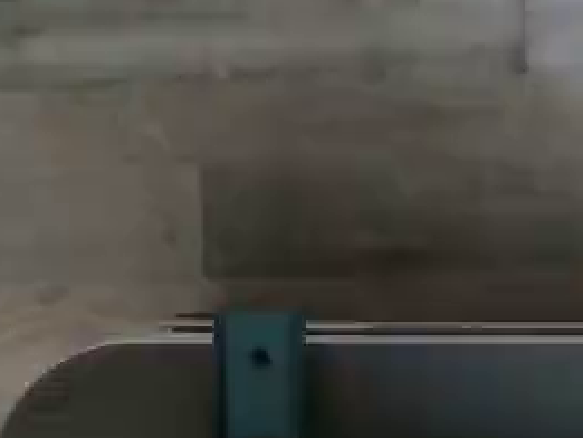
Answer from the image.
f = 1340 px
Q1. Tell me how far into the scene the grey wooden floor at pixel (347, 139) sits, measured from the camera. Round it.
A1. 102 cm

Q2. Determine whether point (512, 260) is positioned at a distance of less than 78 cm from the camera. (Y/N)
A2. N

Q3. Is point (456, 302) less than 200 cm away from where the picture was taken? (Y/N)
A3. Y

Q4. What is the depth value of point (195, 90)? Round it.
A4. 103 cm

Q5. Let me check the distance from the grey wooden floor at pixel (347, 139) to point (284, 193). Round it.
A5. 6 cm

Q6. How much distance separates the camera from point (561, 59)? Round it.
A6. 99 cm

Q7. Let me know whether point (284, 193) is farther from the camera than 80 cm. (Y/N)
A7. Y

